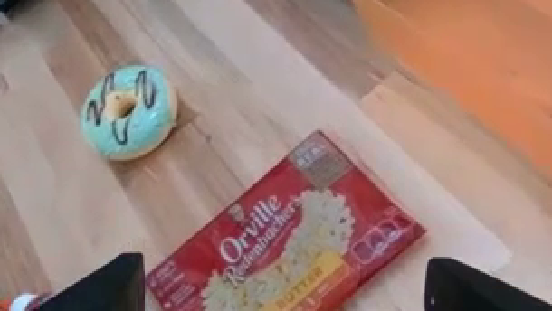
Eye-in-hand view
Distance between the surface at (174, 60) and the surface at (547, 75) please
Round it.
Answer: 29 cm
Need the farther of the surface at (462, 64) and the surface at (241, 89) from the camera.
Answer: the surface at (241, 89)
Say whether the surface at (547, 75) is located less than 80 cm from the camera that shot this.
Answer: yes
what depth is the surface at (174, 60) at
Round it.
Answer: 51 cm
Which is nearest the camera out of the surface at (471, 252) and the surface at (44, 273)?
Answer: the surface at (471, 252)
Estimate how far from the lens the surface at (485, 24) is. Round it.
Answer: 43 cm
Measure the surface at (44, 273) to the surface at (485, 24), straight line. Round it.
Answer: 38 cm
